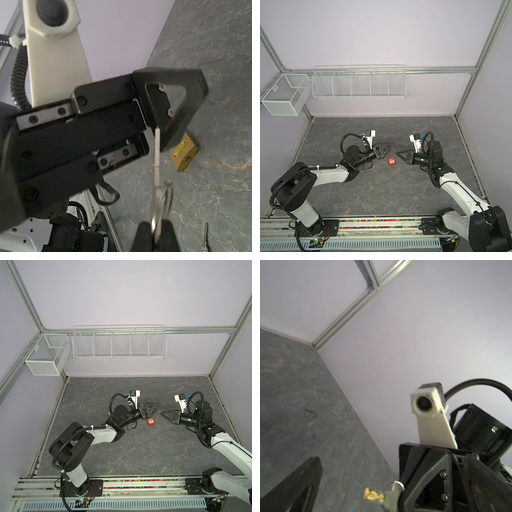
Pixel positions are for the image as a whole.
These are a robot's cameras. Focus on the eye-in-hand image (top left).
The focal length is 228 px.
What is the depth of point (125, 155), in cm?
18.7
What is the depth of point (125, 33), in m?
0.776
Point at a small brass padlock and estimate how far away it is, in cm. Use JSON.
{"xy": [184, 155], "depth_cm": 40.4}
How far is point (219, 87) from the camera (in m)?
0.419
